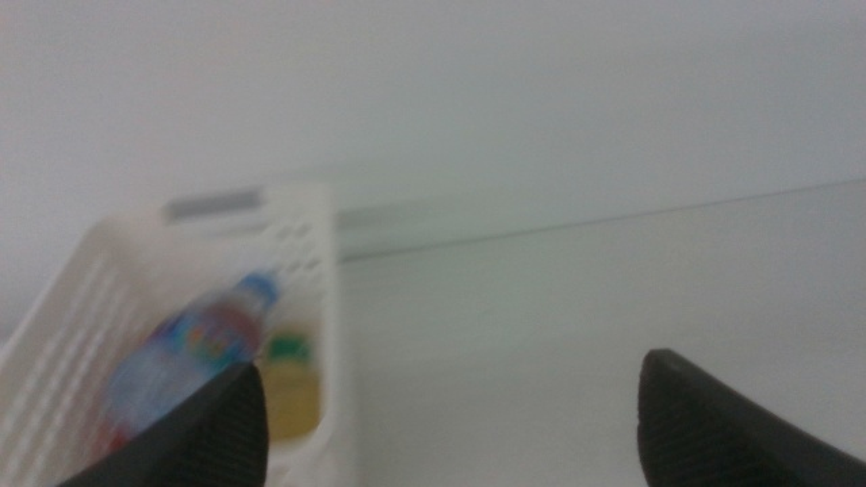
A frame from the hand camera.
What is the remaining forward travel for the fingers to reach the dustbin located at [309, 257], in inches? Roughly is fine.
Approximately 14 in
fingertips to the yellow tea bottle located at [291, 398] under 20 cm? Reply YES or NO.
NO
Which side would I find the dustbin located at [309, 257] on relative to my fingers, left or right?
Left
